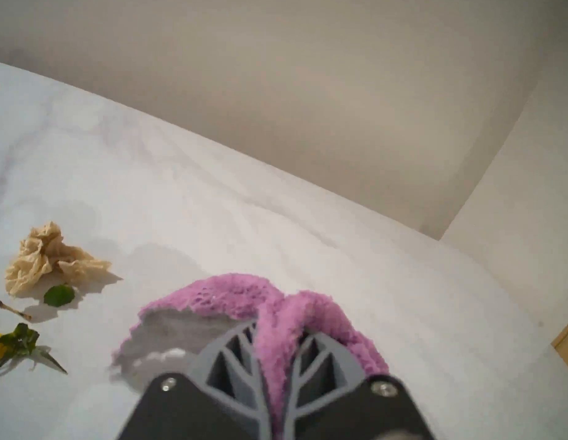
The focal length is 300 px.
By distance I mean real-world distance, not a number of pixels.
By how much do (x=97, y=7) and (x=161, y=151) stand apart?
639 millimetres

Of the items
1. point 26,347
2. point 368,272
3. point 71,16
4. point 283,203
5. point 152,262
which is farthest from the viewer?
point 71,16

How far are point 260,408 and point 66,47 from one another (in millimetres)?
1179

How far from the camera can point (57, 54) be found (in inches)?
32.91

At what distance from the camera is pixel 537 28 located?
831 mm

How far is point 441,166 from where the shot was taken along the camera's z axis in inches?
40.64

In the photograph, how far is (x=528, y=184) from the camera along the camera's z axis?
84.7 centimetres

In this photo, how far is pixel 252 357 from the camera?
0.287 feet

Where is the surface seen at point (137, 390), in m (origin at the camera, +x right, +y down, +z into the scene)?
(-0.092, 0.107, 0.171)

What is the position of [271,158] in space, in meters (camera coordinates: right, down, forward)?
(-0.041, -0.205, 1.004)

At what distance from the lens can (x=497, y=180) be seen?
0.975 metres

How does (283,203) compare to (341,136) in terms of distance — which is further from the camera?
(341,136)

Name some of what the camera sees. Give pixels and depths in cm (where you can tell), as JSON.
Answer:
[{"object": "green stem", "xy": [22, 340], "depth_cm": 15.4}, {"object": "cloth", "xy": [232, 301]}, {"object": "crumpled beige scrap", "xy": [49, 258], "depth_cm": 21.2}]

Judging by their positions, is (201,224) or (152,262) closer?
(152,262)

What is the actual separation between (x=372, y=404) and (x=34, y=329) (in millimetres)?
218

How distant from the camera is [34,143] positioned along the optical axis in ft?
1.286

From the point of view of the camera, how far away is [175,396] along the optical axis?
0.214 ft

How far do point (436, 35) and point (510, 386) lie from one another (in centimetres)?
95.6
